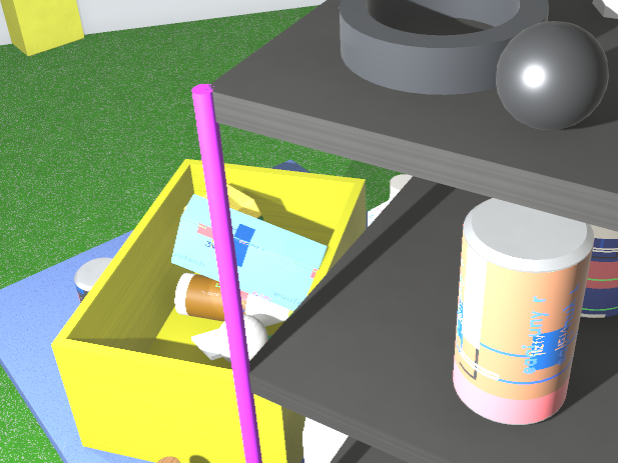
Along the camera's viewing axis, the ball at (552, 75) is 35 cm out.
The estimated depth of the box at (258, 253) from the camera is 102 cm.
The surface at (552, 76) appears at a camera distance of 35 cm.
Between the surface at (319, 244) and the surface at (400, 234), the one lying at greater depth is the surface at (319, 244).
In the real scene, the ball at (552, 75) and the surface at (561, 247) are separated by 12 cm, point to point.
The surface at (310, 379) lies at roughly 54 cm from the camera.
